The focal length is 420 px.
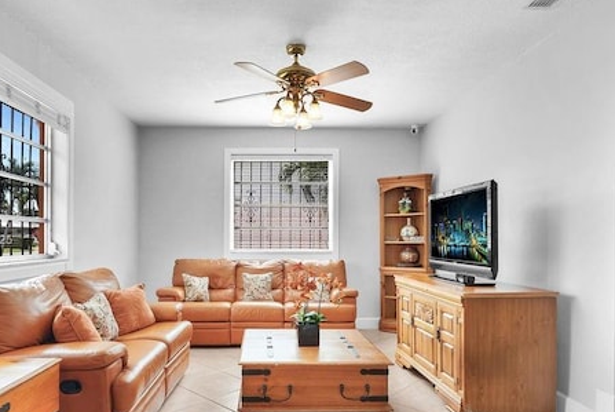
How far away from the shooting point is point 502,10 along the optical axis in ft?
9.77

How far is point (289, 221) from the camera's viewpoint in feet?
19.6

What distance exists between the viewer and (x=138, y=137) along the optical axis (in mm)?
5596

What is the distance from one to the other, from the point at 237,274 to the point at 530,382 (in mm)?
3398

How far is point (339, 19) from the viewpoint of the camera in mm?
3012

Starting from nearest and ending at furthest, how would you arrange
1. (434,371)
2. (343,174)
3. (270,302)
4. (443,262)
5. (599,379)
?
(599,379) → (434,371) → (443,262) → (270,302) → (343,174)

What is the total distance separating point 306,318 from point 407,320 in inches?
45.0

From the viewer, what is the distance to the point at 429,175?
543 cm

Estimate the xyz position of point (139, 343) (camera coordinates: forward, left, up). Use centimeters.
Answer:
(275, 117, -96)

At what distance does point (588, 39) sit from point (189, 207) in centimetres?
450

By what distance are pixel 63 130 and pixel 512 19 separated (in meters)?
3.54

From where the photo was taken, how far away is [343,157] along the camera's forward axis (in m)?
5.89

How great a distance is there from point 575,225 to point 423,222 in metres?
2.73

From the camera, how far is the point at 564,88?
10.2 feet

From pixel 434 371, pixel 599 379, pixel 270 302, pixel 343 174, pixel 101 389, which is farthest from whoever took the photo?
pixel 343 174

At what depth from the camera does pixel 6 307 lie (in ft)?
7.07

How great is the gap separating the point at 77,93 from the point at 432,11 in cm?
302

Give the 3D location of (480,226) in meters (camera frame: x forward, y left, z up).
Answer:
(3.28, -1.29, -0.17)

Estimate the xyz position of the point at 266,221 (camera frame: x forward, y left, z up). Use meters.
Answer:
(5.91, 0.60, -0.23)

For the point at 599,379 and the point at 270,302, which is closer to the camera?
the point at 599,379

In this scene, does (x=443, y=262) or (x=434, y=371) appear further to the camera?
(x=443, y=262)

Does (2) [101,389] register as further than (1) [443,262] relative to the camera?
No

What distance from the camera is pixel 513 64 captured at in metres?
3.77
